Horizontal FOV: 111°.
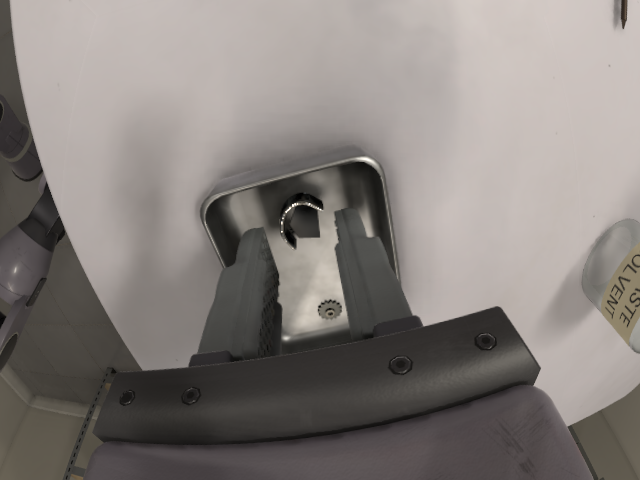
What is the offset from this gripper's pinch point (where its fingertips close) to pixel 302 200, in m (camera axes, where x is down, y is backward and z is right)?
(-0.020, 0.001, -0.001)

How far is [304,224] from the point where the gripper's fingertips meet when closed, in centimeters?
1.9

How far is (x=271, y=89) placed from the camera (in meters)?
0.140

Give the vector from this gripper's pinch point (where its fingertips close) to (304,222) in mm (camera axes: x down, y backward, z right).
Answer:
(-11, -16, -1)

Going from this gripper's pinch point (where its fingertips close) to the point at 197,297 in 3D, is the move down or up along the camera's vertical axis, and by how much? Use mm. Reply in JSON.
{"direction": "down", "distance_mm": 34}

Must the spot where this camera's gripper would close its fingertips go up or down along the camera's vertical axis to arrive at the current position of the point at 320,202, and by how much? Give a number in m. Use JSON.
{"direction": "up", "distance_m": 0.020}

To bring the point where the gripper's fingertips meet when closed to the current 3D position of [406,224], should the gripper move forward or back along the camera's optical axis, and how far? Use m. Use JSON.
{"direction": "forward", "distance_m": 0.026}

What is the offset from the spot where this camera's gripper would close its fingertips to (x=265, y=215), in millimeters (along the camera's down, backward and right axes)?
(-15, -15, -21)

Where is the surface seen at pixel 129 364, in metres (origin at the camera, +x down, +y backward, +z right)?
(0.590, -1.313, -0.903)

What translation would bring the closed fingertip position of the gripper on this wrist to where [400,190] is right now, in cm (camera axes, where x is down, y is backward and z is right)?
(-2.8, -1.6, 4.9)

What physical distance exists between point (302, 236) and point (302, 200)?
1.04 inches

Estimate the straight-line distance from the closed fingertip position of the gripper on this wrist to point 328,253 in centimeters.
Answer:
3.1

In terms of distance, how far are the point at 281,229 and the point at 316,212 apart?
2.1 centimetres

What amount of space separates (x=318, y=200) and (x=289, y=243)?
0.084 ft

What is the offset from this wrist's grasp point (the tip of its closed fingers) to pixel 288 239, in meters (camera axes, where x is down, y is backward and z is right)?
(-0.002, -0.009, -0.009)

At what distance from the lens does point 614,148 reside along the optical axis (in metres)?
0.159

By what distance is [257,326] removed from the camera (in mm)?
94

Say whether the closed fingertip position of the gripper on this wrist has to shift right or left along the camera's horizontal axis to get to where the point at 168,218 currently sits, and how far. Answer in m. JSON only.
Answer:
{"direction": "left", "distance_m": 0.076}

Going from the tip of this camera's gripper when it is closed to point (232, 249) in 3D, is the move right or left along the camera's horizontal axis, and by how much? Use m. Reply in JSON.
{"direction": "left", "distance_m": 0.039}

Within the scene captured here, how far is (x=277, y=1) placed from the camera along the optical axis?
0.391ft
